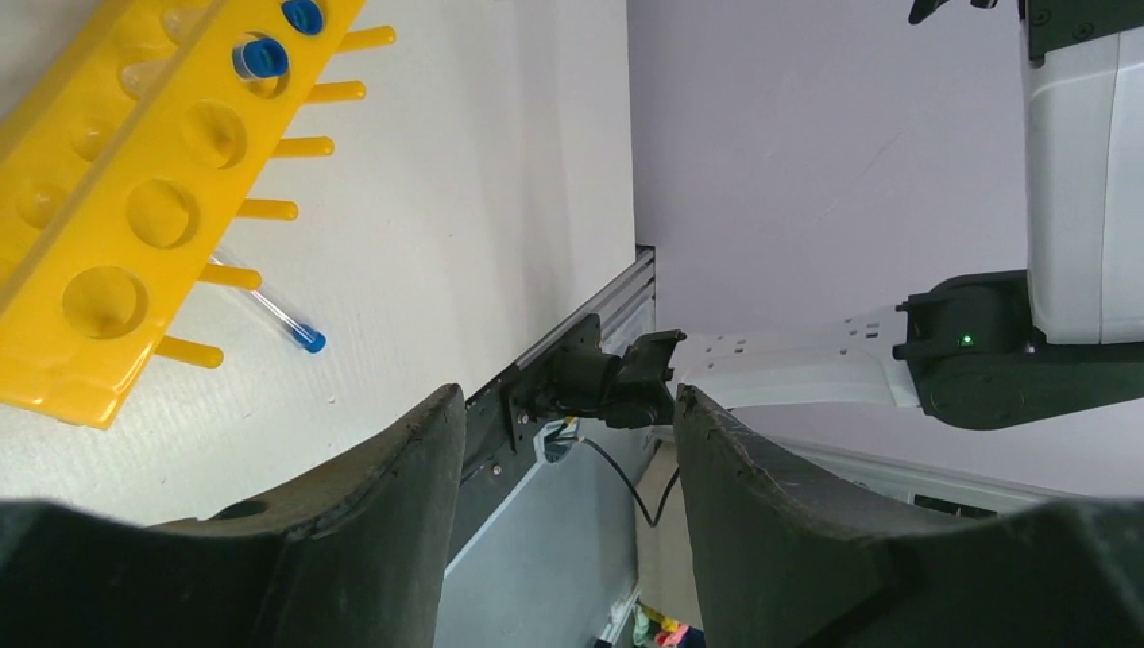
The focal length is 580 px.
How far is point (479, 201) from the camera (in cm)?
47.2
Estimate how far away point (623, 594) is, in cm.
92.8
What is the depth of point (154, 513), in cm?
27.4
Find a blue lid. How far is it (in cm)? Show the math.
Pixel: (263, 53)
Opposite edges: (244, 65), (284, 51)
Size in pixels = sqrt((284 - 244)**2 + (65 - 51)**2) = 42 px
Real size ~ 1.5 cm
Depth = focal length * real size / size in pixels = 580 * 1.5 / 42 = 20.7 cm
